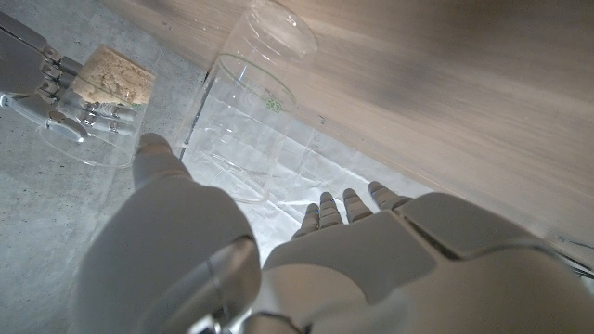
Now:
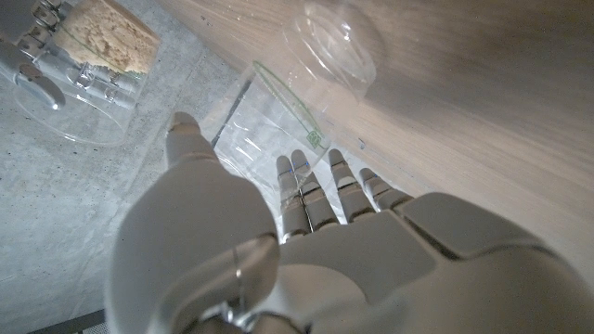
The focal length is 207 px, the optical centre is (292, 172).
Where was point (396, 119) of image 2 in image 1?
[335, 96]
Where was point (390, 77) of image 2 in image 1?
[321, 70]
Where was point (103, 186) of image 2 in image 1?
[77, 202]
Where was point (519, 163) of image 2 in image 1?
[401, 114]
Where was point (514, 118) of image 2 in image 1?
[384, 89]
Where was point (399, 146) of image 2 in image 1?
[345, 116]
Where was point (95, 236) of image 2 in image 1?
[76, 254]
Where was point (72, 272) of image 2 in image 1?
[59, 295]
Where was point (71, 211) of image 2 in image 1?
[47, 234]
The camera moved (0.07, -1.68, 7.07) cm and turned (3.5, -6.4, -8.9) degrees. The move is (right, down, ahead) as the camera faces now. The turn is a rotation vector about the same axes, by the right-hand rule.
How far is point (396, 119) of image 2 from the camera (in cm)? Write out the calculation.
In image 1: (335, 96)
Lens distortion: small, but non-square pixels can throw off triangulation
Depth by eye: about 19.3 cm
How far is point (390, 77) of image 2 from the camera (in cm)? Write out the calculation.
In image 1: (321, 70)
Lens distortion: small, but non-square pixels can throw off triangulation
Depth by eye: about 13.8 cm
